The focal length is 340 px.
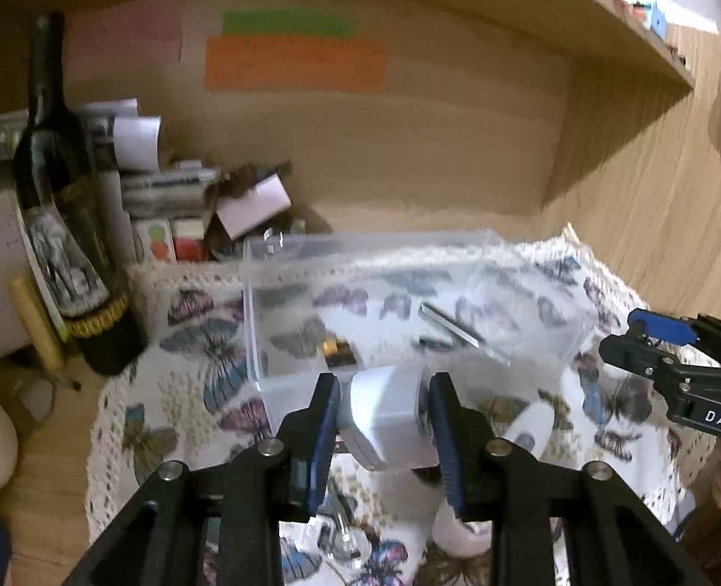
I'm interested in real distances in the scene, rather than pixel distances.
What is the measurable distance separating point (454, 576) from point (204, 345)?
0.821 ft

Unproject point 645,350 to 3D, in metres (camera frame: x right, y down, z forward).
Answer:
(0.161, 0.033, 0.141)

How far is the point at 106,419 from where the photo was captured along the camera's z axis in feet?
0.635

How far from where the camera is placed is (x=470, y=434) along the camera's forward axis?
0.263 ft

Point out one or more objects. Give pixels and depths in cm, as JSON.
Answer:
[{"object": "smooth white adapter", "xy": [385, 420], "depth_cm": 10.2}]

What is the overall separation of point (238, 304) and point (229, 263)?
4.0cm

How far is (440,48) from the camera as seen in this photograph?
0.331 meters

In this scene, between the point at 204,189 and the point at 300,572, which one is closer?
the point at 300,572

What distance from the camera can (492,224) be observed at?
0.519 metres

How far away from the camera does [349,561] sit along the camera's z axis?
0.479 ft

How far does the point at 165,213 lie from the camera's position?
25.4cm

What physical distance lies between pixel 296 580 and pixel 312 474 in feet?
0.436

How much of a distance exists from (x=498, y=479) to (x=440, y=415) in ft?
0.102

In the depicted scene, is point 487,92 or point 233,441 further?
point 487,92

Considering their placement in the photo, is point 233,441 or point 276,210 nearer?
point 233,441

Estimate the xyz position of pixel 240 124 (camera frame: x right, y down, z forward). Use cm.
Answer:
(-13.6, -18.8, 33.0)

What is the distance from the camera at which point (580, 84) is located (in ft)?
1.236

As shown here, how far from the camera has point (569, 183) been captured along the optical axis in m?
0.451
